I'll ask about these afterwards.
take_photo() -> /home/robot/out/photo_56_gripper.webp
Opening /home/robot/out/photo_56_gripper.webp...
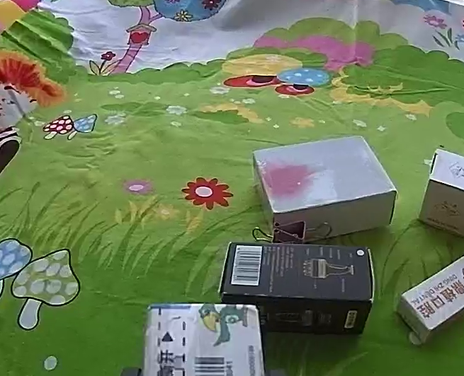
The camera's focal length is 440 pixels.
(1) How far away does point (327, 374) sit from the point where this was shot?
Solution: Approximately 22.8 cm.
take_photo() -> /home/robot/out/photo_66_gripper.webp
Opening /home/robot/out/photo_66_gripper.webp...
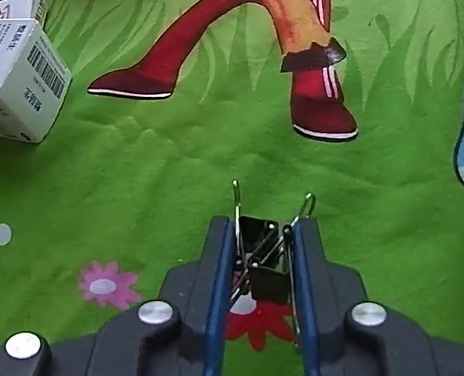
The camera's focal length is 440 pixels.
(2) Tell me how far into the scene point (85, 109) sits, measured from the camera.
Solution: Looks like 18.9 cm.
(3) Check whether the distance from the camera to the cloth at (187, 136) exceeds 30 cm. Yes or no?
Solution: No.
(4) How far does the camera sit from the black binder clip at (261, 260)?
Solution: That's 12.3 cm.
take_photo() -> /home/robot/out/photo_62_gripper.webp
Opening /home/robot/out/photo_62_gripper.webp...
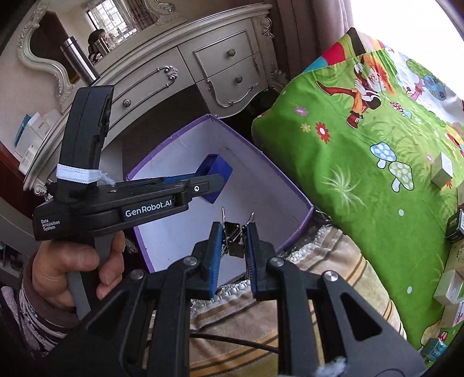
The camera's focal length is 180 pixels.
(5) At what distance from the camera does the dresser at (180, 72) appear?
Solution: 46.7 cm.
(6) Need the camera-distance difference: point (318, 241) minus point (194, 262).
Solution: by 10.9 cm
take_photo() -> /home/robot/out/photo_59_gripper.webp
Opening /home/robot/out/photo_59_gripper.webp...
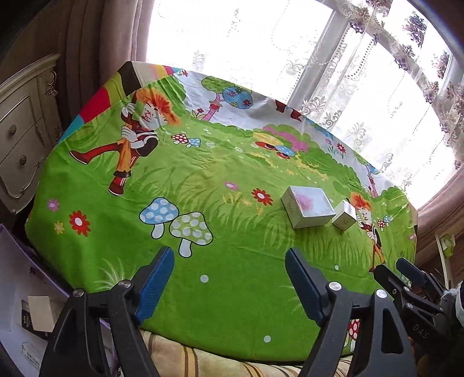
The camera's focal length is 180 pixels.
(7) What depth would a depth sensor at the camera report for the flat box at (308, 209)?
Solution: 27.2 cm, roughly.
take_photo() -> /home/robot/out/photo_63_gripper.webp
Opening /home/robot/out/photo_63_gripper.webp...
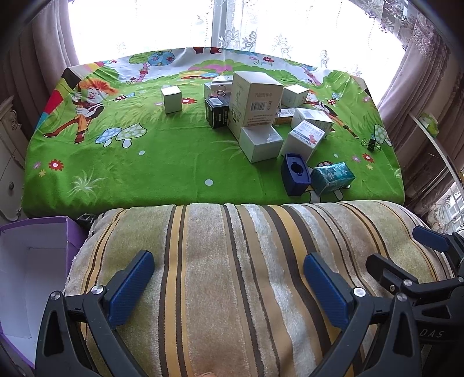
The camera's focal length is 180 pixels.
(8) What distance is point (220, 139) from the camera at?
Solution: Point (220, 139) sits about 25.7 cm away.
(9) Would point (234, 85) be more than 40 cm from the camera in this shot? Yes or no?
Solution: No.
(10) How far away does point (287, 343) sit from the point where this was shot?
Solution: Roughly 6.7 cm.
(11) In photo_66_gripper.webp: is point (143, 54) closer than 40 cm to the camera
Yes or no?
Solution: Yes.
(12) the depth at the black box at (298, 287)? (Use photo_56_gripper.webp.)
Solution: Estimated at 22.8 cm.
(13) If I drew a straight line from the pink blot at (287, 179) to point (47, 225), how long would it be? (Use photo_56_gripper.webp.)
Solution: I'd say 19.2 cm.
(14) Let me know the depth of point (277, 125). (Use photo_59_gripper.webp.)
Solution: Somewhere near 49.6 cm.
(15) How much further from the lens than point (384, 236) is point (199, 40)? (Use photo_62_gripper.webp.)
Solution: Just about 24.7 cm.
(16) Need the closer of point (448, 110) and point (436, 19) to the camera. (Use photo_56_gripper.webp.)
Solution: Point (448, 110) sits closer.
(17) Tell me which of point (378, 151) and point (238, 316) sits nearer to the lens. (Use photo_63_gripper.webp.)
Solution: That's point (238, 316).
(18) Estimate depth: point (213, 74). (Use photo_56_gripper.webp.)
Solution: Around 48.2 cm.
